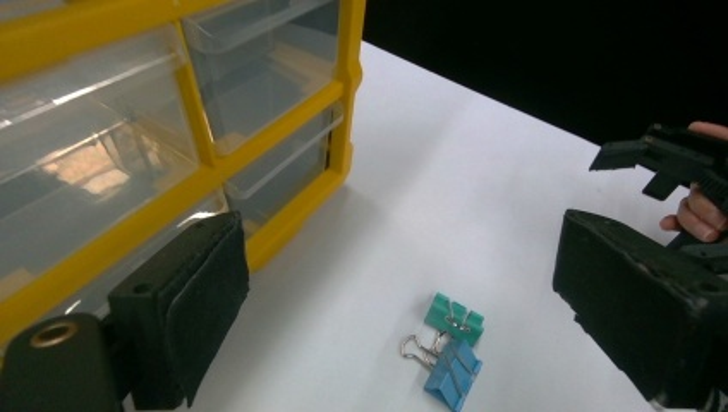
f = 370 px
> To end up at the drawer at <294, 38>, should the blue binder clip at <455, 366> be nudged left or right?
left
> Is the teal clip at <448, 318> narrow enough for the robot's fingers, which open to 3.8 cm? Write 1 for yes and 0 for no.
1
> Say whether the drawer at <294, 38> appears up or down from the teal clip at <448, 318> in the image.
up
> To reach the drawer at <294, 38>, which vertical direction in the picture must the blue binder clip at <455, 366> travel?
up
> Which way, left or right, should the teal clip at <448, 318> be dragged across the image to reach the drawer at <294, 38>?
left
